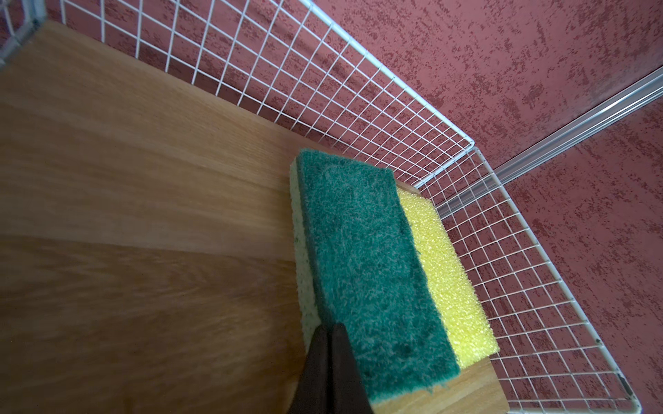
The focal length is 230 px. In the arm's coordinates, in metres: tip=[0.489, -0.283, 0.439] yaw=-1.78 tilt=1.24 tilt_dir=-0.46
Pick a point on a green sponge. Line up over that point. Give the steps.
Green sponge: at (370, 265)
Where the gripper would land: (308, 346)
Offset right in the picture ≈ 0.019 m
Offset up in the picture ≈ 0.032 m
Picture right, in the arm's axes = (cos(yaw), sin(yaw)) = (cos(-1.78), sin(-1.78)) = (-0.208, -0.978)
Picture up, in the arm's axes = (-sin(yaw), cos(yaw)) = (0.978, -0.208)
Move = offset right · picture right + offset up · picture up = 0.019 · (-0.208, -0.978) + 0.032 · (0.978, -0.208) = (0.027, -0.025) m
New position = tip + move = (0.489, -0.283) + (0.027, -0.025) = (0.516, -0.308) m
Distance to move = √(0.027² + (-0.025)²) = 0.037 m
Lined up to begin with (within 0.02 m)? 0.037 ≥ 0.02, so no
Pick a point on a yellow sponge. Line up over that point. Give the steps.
Yellow sponge: at (451, 279)
Where the gripper would land: (308, 346)
Offset right in the picture ≈ 0.101 m
Offset up in the picture ≈ 0.044 m
Picture right, in the arm's axes = (cos(yaw), sin(yaw)) = (cos(-1.78), sin(-1.78)) = (-0.208, -0.978)
Picture up, in the arm's axes = (-sin(yaw), cos(yaw)) = (0.978, -0.208)
Move = offset right · picture right + offset up · picture up = 0.101 · (-0.208, -0.978) + 0.044 · (0.978, -0.208) = (0.022, -0.108) m
New position = tip + move = (0.489, -0.283) + (0.022, -0.108) = (0.511, -0.391) m
Distance to move = √(0.022² + (-0.108)²) = 0.110 m
Lined up to begin with (within 0.02 m)? 0.110 ≥ 0.02, so no
